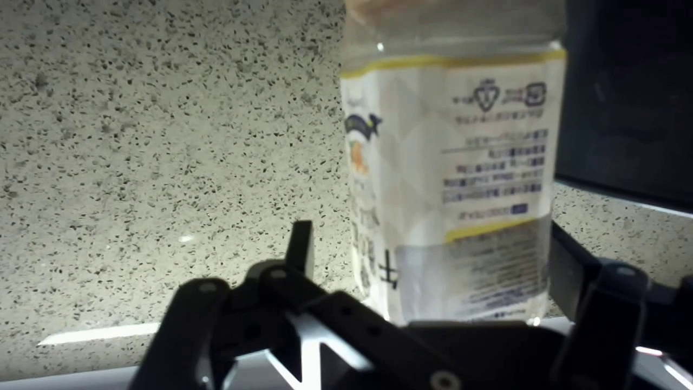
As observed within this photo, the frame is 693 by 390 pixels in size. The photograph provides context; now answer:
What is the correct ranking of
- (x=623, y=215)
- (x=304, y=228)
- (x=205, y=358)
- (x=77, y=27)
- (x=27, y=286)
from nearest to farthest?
(x=205, y=358) < (x=304, y=228) < (x=77, y=27) < (x=27, y=286) < (x=623, y=215)

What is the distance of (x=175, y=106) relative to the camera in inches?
11.22

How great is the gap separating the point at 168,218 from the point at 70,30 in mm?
142

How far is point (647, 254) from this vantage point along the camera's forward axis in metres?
0.37

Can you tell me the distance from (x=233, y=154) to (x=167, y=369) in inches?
9.21

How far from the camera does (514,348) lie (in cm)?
8.9

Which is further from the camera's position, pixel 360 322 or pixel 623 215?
pixel 623 215

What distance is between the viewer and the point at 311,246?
137 mm

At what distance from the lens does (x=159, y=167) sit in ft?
0.96

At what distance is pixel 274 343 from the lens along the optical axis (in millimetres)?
116

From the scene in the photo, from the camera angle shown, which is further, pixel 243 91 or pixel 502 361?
pixel 243 91

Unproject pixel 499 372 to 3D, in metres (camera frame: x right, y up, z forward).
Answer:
(0.031, -0.037, 0.082)

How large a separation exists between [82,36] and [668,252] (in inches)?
20.19

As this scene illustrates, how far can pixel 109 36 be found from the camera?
0.27m

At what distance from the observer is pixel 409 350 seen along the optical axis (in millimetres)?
77

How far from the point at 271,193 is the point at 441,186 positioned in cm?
21.1

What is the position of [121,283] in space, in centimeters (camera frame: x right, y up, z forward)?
(-18.0, -6.9, 31.4)

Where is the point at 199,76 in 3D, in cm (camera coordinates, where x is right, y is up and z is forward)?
(-10.6, 8.5, 28.2)

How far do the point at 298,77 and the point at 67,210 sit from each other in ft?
0.65

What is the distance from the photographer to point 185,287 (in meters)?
0.11

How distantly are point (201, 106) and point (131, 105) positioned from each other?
0.155ft

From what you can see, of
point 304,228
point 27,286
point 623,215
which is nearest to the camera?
point 304,228

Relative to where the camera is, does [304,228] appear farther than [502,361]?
Yes
